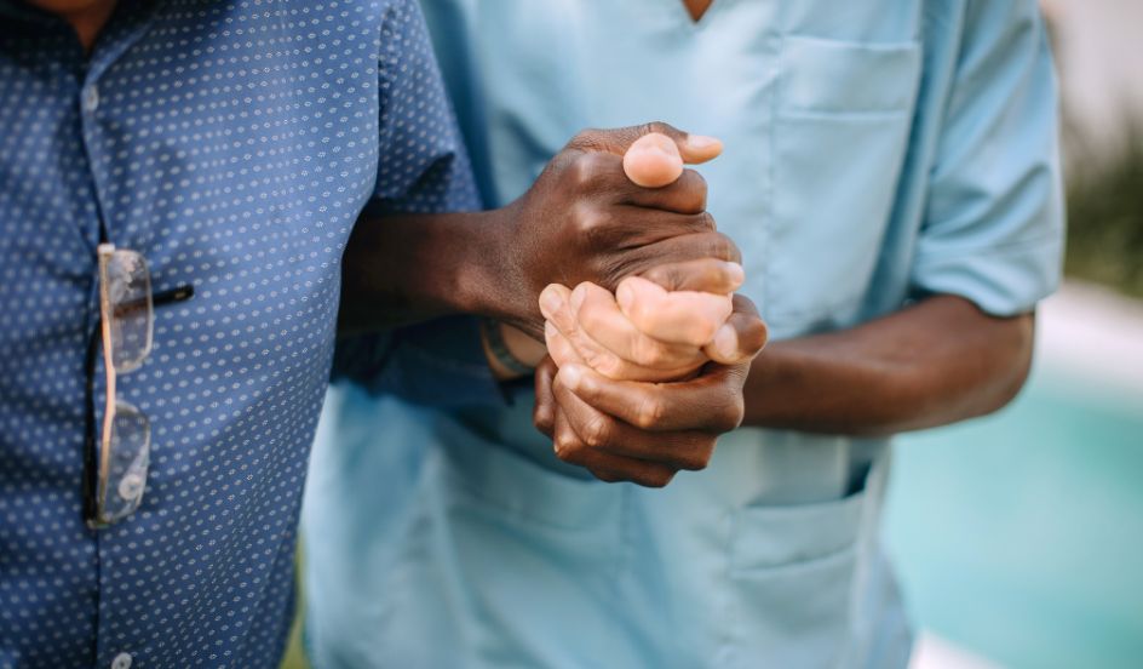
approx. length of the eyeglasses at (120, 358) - 12.2 centimetres
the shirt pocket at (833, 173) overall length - 16.3 centimetres
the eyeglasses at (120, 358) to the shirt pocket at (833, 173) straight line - 40.8 centimetres
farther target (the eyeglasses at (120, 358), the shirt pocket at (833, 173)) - The shirt pocket
